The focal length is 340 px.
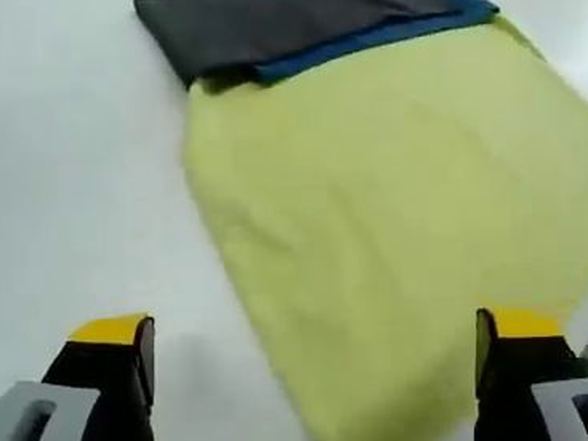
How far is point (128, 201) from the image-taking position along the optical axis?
0.176 metres

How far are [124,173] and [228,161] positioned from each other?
6.4 cm

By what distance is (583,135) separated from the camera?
0.218 m

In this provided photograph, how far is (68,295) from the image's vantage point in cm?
15.2

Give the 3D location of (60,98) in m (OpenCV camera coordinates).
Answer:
(-0.182, -0.084, 0.204)

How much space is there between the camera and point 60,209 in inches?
6.71

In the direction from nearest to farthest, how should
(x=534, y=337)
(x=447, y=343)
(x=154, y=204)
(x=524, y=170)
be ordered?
(x=534, y=337) → (x=447, y=343) → (x=154, y=204) → (x=524, y=170)

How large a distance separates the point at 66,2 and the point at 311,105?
32.4 centimetres

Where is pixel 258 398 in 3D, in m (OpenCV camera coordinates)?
(-0.017, 0.083, 0.141)

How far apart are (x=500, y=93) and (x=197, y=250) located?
255 millimetres

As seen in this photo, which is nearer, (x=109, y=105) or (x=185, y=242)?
(x=185, y=242)

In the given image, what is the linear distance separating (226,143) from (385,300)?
0.407 ft

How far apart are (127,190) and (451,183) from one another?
0.192 meters

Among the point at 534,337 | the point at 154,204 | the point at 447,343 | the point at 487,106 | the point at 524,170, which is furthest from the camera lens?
the point at 487,106

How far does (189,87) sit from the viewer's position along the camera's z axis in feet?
0.677

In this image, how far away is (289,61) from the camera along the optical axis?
0.219m

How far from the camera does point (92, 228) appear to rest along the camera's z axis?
0.550 feet

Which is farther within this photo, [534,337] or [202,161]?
[202,161]

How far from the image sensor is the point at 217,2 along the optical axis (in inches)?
9.68

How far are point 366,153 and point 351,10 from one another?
5.86 inches

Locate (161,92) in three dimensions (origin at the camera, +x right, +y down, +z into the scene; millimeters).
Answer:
(-93, -85, 209)

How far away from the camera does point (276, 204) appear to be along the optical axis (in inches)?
7.09

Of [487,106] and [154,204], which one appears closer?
[154,204]
